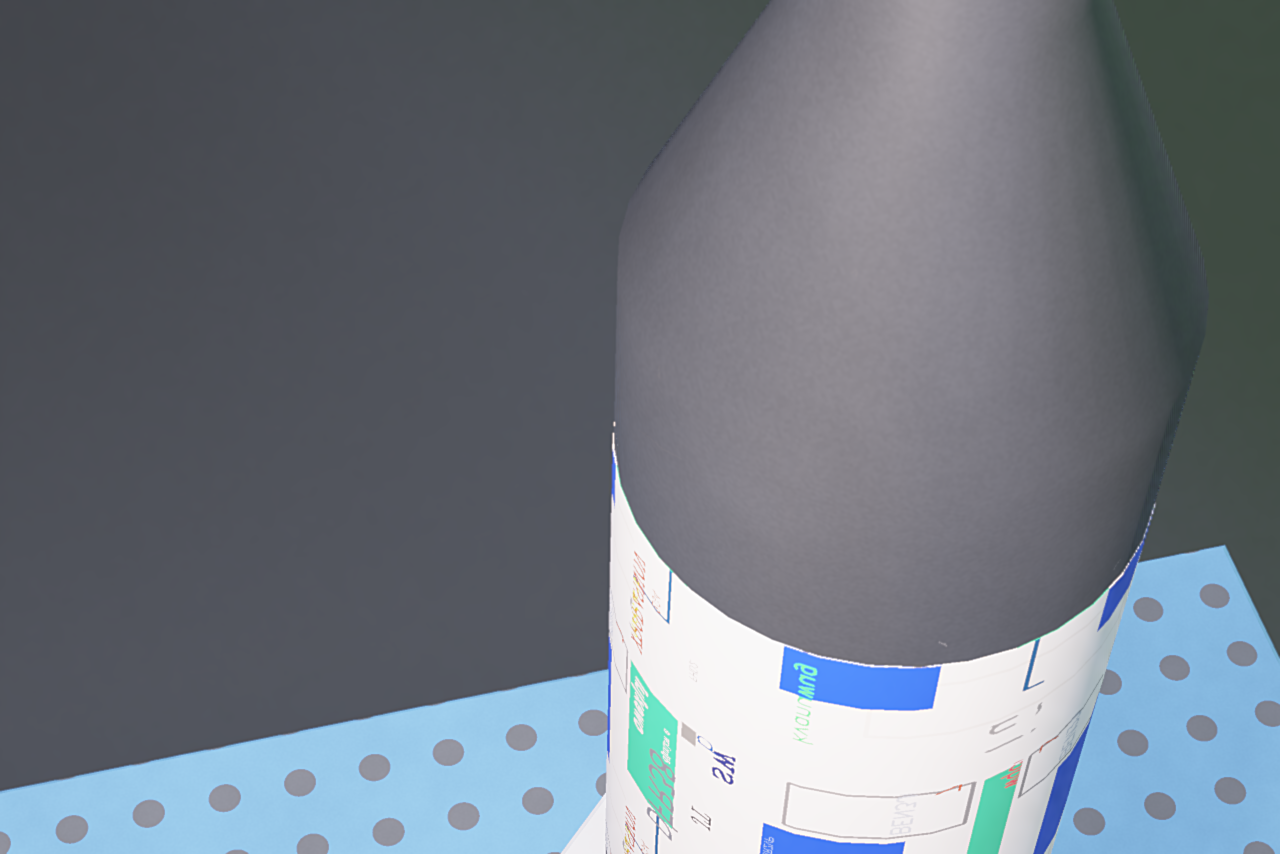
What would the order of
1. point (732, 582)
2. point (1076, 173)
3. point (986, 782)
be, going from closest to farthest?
point (1076, 173), point (732, 582), point (986, 782)

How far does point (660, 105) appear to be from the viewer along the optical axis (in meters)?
1.965

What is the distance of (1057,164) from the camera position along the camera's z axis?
11.32 inches

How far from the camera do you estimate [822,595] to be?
323 mm

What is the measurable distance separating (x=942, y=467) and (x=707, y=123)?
50mm

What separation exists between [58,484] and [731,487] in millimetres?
1468

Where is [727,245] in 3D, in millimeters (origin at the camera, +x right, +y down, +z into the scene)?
(10, -22, 303)

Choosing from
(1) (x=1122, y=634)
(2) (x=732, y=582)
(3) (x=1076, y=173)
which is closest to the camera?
(3) (x=1076, y=173)

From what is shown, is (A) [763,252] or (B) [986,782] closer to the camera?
(A) [763,252]

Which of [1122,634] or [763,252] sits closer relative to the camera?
[763,252]

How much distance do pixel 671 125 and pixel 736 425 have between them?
1660 millimetres

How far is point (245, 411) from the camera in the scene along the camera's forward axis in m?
1.769

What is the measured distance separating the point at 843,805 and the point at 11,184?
1.633m

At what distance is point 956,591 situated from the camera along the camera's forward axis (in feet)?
1.050

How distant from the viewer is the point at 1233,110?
1975mm

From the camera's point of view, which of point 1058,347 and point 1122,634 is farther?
point 1122,634

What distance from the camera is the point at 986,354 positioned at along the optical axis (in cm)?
29.6

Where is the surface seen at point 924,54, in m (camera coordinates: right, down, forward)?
(0.031, -0.041, 0.279)

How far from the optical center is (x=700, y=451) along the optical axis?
0.316 meters

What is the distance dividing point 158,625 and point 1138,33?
2.997 feet

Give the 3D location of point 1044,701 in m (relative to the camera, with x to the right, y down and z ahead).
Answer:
(0.056, 0.038, 0.352)

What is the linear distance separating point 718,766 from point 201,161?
1.608m

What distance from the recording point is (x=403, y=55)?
1.994 metres
